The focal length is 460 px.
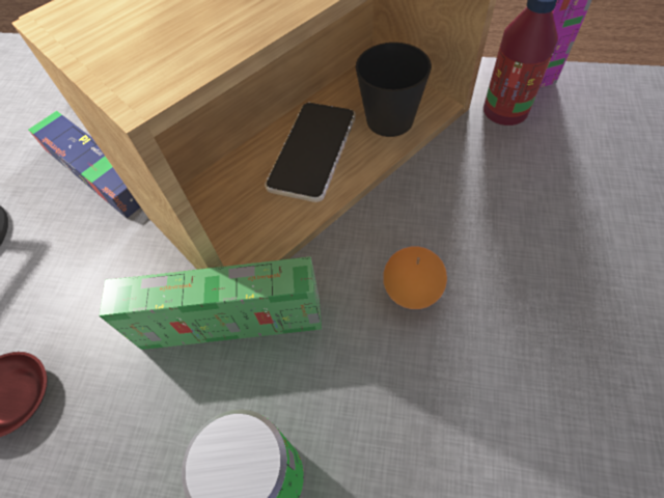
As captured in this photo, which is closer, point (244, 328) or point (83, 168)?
point (244, 328)

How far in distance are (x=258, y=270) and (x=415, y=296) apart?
15.2 cm

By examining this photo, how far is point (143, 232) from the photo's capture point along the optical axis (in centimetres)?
56.1

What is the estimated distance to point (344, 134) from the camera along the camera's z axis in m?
0.595

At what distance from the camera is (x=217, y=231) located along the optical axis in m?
0.539

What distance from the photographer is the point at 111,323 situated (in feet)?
1.380

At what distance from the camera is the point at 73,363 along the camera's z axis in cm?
48.0

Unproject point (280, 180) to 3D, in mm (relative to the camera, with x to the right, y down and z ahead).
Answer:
(-63, -84, 562)

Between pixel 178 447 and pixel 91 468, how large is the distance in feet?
0.265

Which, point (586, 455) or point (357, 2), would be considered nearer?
point (357, 2)

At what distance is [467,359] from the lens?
456mm

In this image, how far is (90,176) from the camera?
0.560 meters

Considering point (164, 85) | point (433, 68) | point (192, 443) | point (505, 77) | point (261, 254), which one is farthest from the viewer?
point (433, 68)

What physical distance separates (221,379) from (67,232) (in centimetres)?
28.3

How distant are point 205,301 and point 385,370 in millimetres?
186

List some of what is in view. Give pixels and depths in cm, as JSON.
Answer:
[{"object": "bottle", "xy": [521, 63], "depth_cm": 53.5}, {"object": "box", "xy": [214, 303], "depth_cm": 40.6}, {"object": "phone", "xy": [310, 151], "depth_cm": 58.3}]

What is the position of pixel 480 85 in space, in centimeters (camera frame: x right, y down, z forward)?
(21.2, -23.3, 65.8)

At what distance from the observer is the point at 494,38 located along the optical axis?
1795 millimetres
